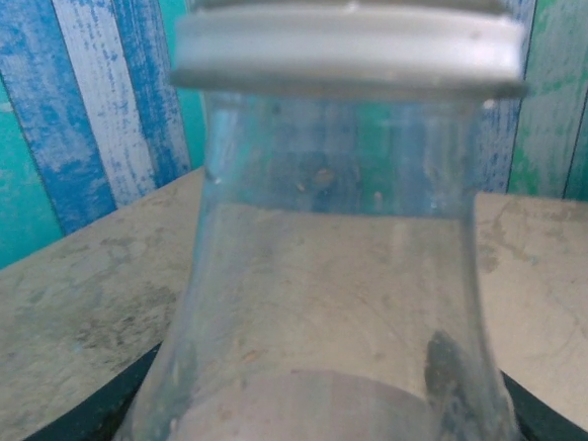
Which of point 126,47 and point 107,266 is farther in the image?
point 126,47

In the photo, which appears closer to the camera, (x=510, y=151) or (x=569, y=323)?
(x=569, y=323)

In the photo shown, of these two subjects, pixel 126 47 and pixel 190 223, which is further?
pixel 126 47

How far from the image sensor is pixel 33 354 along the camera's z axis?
354 mm

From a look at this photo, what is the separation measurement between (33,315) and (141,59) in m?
0.445

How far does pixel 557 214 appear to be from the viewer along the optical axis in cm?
50.8

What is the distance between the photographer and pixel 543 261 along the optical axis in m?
0.419

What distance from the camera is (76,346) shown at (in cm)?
35.9

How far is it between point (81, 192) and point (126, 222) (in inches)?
3.22

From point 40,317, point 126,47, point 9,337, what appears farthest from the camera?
point 126,47

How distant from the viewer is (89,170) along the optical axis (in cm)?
60.3

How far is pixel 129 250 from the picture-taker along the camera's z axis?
512mm

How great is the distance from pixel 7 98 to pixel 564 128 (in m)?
0.754

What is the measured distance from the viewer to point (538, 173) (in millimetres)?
601

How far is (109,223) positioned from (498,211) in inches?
21.94

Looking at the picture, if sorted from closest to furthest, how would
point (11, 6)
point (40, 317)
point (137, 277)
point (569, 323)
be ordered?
1. point (569, 323)
2. point (40, 317)
3. point (137, 277)
4. point (11, 6)

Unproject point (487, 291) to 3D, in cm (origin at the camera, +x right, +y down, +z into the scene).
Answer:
(18.8, 7.0, 37.8)

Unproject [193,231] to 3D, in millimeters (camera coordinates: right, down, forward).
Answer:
(-137, 14, 549)

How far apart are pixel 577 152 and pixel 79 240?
726 mm

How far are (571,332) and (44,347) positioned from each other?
46.1 centimetres

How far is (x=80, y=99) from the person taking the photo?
57.7cm

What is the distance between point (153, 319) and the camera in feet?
1.263

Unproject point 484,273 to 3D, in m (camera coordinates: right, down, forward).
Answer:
(0.198, 0.055, 0.403)
